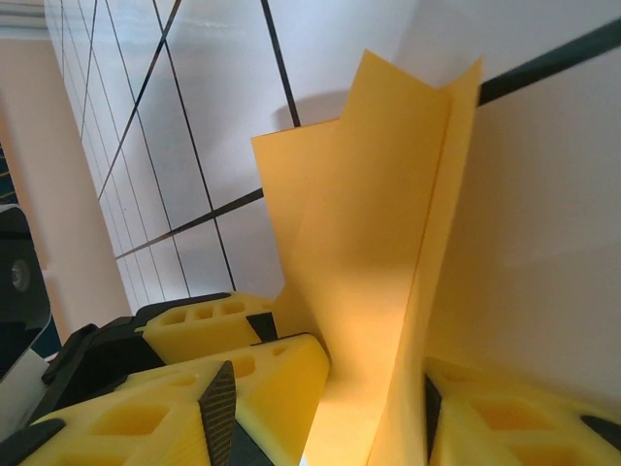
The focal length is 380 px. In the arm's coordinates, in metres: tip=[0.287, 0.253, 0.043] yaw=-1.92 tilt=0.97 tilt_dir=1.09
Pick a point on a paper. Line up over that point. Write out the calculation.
Paper: at (369, 243)
Spot straight below the gripper: (383, 346)
Offset right in the image ~ -0.007 m
Offset up in the image ~ 0.027 m
Image right, in the arm's axes = (cos(yaw), sin(yaw)) = (cos(-1.92), sin(-1.92)) = (-0.342, -0.940)
Image up, in the arm's axes = (-sin(yaw), cos(yaw)) = (0.940, -0.342)
Move = offset right * image right + offset up * image up = -0.007 * (-0.342, -0.940) + 0.027 * (0.940, -0.342) = (0.028, -0.003) m
Goal = tip + move = (0.287, 0.253) + (0.028, -0.003) = (0.315, 0.250) m
Distance to move = sqrt(0.028**2 + (-0.003)**2) = 0.028 m
Lined up to begin with (within 0.02 m)? 0.028 >= 0.02, so no
